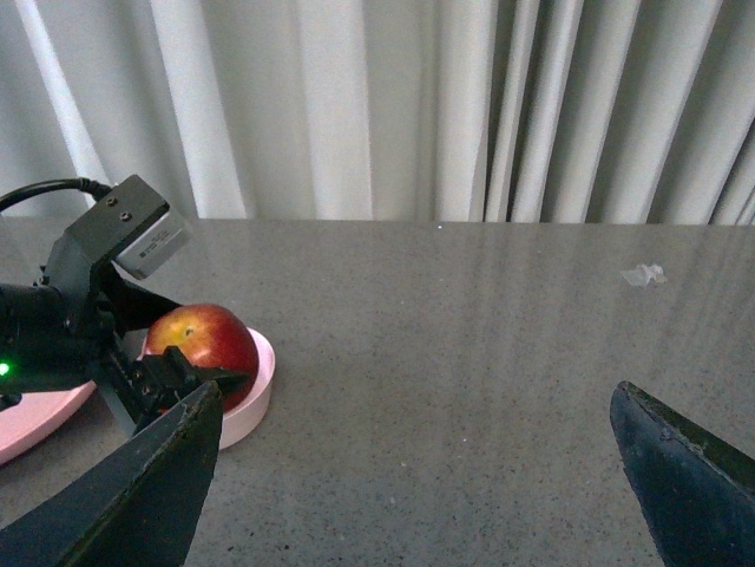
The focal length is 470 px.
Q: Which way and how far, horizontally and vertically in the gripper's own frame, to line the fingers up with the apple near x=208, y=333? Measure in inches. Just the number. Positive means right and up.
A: -4.7, -4.3
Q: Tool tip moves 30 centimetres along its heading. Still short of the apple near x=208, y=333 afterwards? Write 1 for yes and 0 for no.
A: 0
